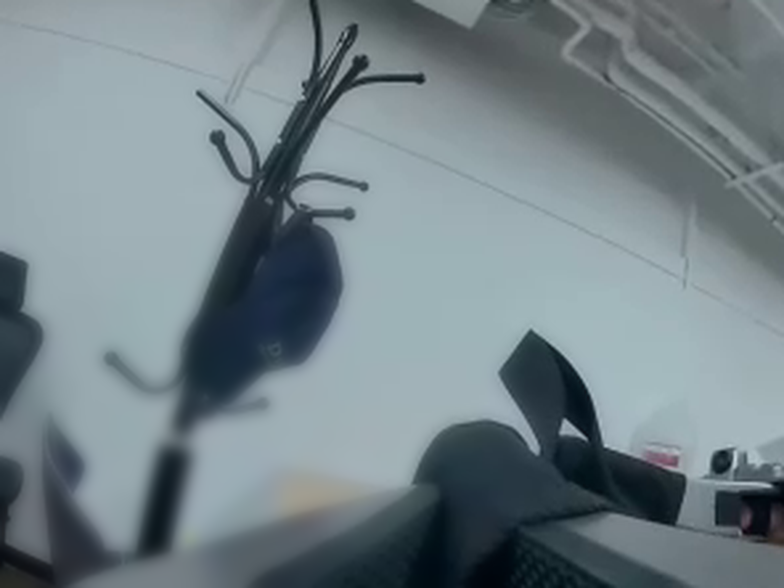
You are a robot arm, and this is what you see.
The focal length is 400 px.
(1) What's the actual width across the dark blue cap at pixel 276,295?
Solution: 121 millimetres
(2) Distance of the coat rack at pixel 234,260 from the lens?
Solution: 537 millimetres
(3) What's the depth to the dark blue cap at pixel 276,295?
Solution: 512 millimetres
